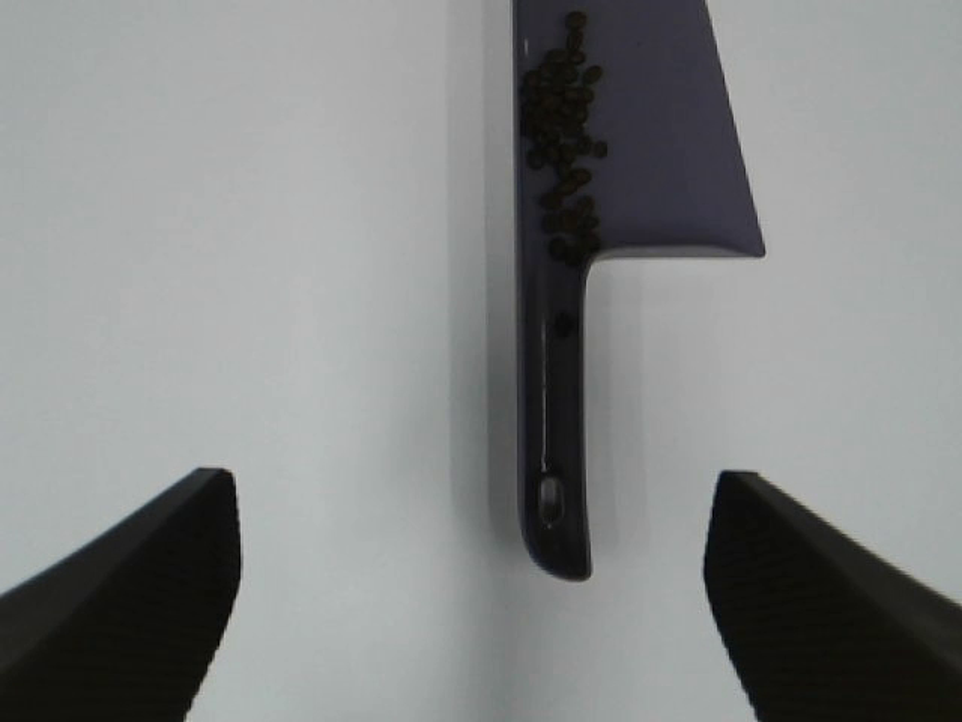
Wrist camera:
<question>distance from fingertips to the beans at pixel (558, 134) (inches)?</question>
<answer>~11.6 inches</answer>
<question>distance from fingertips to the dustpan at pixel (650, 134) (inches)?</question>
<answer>~12.1 inches</answer>
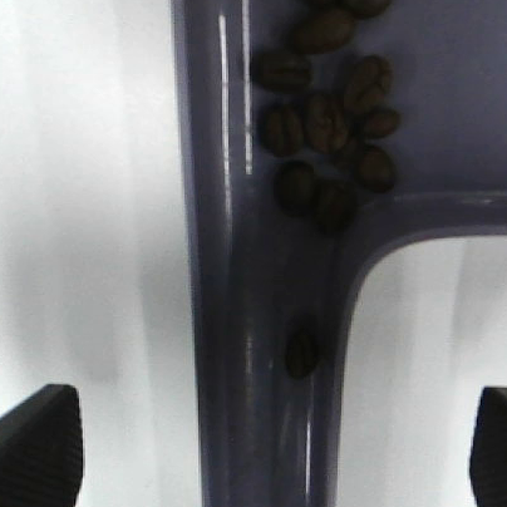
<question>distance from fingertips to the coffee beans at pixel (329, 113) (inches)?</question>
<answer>~3.0 inches</answer>
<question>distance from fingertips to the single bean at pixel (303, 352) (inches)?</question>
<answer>~2.1 inches</answer>
